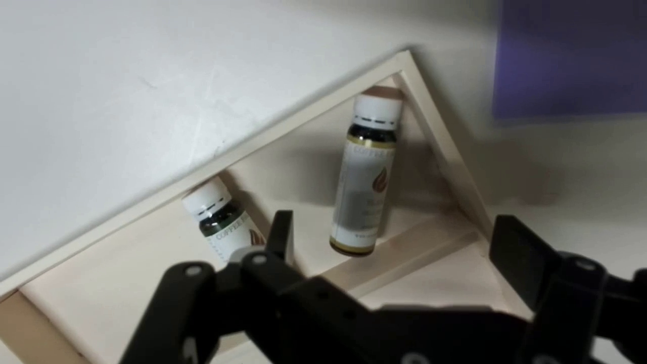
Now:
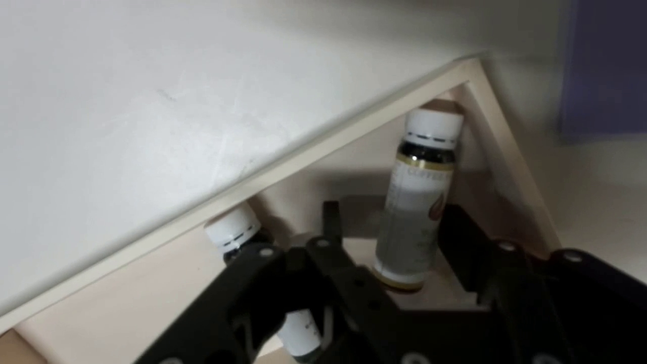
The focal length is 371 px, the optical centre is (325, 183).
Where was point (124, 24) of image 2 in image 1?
[109, 21]
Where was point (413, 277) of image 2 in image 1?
[363, 241]
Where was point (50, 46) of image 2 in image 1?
[45, 40]
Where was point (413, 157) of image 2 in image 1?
[360, 137]
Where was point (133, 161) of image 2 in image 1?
[120, 141]
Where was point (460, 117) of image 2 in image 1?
[398, 102]
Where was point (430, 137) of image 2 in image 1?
[373, 120]
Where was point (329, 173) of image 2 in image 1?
[292, 152]
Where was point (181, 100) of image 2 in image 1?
[161, 88]
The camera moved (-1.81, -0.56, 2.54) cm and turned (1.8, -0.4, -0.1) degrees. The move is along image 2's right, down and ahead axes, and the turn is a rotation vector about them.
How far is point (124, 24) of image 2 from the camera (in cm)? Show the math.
In image 1: (109, 21)
Lens distortion: small
With the camera's turn undone = (109, 21) rotated by (-1.8, 0.4, 0.1) degrees = (116, 35)
Shift in y = 35 - 24 = 11 px
Pixels from centre = 35 - 183 = -148 px
Depth = (focal length * move down - pixels from centre * move ahead) / shift = (371 * (-0.56) - (-148) * 2.54) / 11 = (-207.76 - (-375.92)) / 11 = 168.16 / 11 = 15.3 cm
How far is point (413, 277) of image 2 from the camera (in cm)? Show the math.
In image 1: (363, 241)
Lens distortion: small
With the camera's turn undone = (363, 241) rotated by (-1.8, 0.4, 0.1) degrees = (366, 253)
Shift in x = 366 - 413 = -47 px
Pixels from centre = 366 - 325 = 41 px
Depth = (focal length * move right - pixels from centre * move ahead) / shift = (371 * (-1.81) - 41 * 2.54) / (-47) = (-671.51 - 104.14) / (-47) = -775.65 / (-47) = 16.5 cm
